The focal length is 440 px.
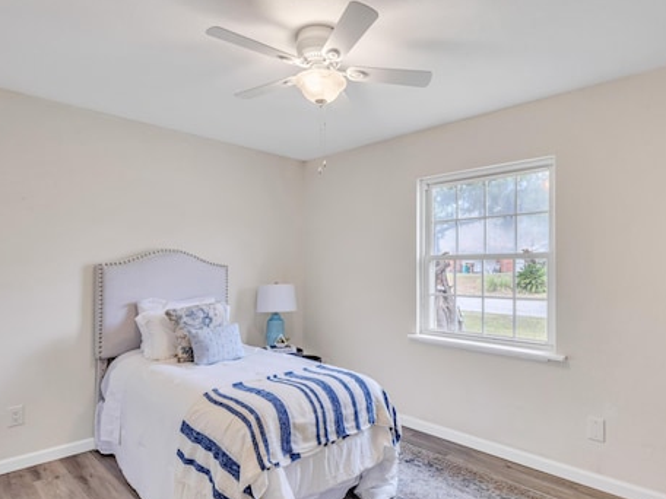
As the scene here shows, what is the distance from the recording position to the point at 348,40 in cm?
181

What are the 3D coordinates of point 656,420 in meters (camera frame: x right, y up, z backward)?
(1.80, -0.95, -2.29)

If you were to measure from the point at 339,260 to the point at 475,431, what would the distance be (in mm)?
1911

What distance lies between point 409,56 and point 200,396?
2.05 metres

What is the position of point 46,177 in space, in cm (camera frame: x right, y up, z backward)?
(-191, 48, -311)

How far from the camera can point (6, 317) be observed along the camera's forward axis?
294 cm

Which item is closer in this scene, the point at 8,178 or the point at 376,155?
the point at 8,178

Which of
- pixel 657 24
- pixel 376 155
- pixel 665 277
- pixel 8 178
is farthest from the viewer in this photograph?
pixel 376 155

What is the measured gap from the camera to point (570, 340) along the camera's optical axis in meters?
2.66

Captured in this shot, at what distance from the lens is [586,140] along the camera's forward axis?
8.67ft

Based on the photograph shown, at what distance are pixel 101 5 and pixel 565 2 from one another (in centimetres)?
196

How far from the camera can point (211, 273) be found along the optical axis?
381 centimetres

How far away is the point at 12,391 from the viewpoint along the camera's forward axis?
2.94 metres

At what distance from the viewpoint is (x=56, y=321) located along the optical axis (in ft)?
10.2

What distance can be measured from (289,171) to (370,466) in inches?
118

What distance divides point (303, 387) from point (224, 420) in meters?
0.44

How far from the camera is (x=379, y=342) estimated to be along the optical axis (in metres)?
3.81

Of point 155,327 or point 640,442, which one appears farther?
point 155,327

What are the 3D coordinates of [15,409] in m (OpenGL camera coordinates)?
(-2.04, -1.04, -2.94)

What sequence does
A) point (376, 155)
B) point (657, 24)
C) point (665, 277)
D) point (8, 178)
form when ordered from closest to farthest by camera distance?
point (657, 24), point (665, 277), point (8, 178), point (376, 155)

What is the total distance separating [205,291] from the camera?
3.76m

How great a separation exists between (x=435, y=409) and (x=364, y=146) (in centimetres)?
233

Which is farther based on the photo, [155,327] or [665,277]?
[155,327]
